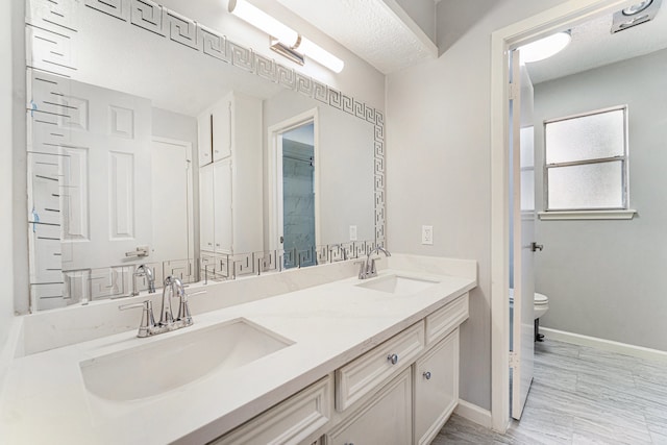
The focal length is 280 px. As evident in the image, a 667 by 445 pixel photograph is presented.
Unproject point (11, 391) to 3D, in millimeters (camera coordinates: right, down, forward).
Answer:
(-616, 324, 541)

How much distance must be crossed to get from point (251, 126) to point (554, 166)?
9.25 ft

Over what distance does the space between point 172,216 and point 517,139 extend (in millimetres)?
1677

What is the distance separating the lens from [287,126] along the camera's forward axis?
53.5 inches

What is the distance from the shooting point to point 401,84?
183 centimetres

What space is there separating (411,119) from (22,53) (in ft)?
5.56

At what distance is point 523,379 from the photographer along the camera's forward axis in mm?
1627

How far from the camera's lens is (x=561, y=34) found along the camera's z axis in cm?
167

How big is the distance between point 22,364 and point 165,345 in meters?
0.28

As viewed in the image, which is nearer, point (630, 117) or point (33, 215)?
point (33, 215)

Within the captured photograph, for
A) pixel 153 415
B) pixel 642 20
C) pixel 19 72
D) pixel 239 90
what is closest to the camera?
pixel 153 415

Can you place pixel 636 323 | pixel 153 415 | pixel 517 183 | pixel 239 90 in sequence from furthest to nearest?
pixel 636 323
pixel 517 183
pixel 239 90
pixel 153 415

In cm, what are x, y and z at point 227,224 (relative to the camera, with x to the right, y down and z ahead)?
(-42, 1, 112)

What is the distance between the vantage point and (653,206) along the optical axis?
218 centimetres

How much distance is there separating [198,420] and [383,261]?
4.91ft

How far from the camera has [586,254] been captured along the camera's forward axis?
2.47m

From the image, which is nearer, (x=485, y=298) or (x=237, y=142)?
(x=237, y=142)

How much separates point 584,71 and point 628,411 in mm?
2590

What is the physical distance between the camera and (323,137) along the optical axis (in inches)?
60.5

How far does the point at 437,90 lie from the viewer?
169cm

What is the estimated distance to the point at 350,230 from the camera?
167 centimetres

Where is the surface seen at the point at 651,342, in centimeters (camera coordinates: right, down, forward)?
(251, 94, 222)
